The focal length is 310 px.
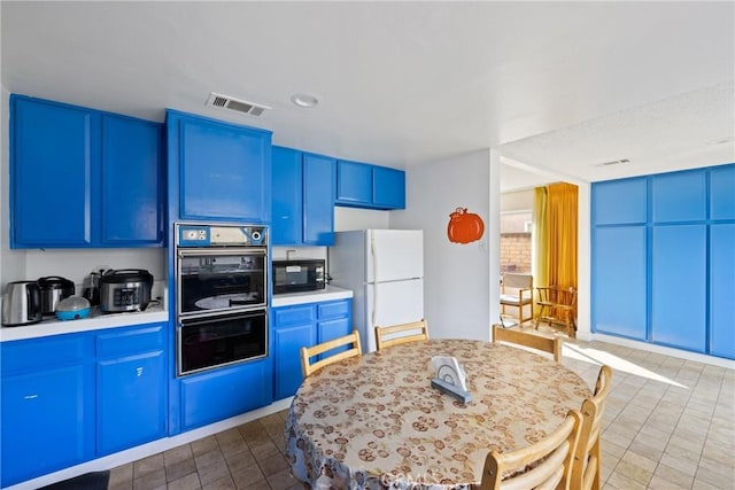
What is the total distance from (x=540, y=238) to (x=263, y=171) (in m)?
4.84

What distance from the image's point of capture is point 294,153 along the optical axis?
10.0 ft

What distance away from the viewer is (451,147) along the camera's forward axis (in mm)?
3021

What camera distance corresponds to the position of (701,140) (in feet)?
9.16

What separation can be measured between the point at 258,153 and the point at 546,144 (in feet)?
8.62

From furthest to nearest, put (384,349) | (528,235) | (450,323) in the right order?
(528,235)
(450,323)
(384,349)

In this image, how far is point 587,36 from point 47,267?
11.7 ft

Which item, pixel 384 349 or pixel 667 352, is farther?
pixel 667 352

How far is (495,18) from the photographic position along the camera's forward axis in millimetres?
1259

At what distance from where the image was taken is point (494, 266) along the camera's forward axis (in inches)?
118

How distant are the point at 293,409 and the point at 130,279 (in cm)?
161

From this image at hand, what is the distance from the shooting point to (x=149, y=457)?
2.08 metres

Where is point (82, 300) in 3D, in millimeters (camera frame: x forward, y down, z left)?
(1938, 349, 1806)

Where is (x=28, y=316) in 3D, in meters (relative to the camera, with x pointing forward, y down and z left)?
(1.75, 0.41, 1.94)

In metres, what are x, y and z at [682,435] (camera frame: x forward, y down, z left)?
(2.31, 1.44, -2.37)

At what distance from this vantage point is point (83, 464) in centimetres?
189

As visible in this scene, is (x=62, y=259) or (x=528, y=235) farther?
(x=528, y=235)

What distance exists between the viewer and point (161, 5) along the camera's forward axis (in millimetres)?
1196

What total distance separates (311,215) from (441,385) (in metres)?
2.22

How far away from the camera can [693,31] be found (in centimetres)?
135

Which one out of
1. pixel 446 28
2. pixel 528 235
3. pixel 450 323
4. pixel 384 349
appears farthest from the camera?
pixel 528 235

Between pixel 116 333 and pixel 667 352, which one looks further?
pixel 667 352

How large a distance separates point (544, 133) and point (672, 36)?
1.26 m
